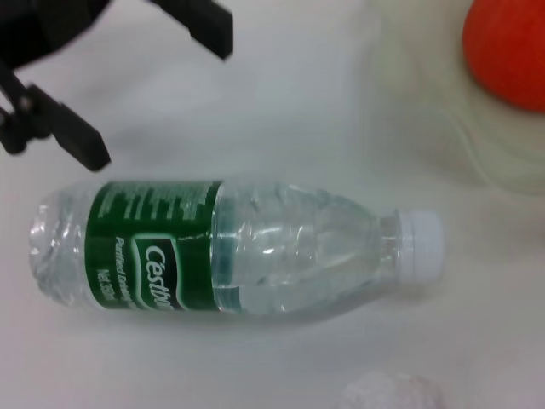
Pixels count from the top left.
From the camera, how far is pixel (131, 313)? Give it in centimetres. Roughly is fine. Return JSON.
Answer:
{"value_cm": 26}
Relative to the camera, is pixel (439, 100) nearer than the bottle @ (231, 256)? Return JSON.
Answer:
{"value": false}
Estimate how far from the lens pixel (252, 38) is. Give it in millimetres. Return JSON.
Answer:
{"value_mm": 357}
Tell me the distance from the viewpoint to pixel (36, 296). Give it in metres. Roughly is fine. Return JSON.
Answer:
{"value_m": 0.27}
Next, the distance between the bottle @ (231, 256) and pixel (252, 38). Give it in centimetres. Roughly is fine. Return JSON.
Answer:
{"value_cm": 20}
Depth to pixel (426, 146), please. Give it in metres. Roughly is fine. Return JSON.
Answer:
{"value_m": 0.29}
